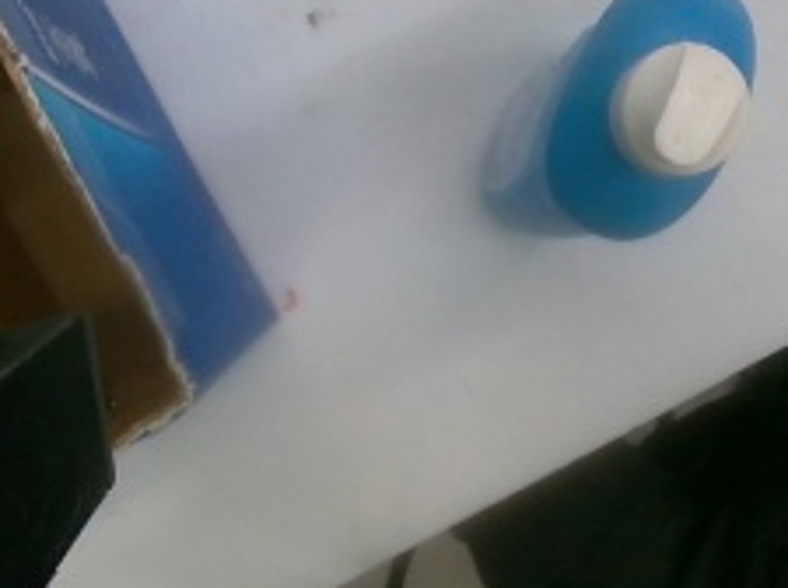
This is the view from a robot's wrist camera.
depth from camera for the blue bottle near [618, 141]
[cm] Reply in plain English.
The range from the camera to the blue bottle near [618, 141] is 19.8 cm.
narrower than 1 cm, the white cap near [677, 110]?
nope
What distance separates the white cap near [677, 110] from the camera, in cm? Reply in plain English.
Seen from the camera, the white cap near [677, 110] lies at a depth of 18.2 cm.
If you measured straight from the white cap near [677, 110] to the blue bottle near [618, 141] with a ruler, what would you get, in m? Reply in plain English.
Going straight from the white cap near [677, 110] to the blue bottle near [618, 141] covers 0.019 m.
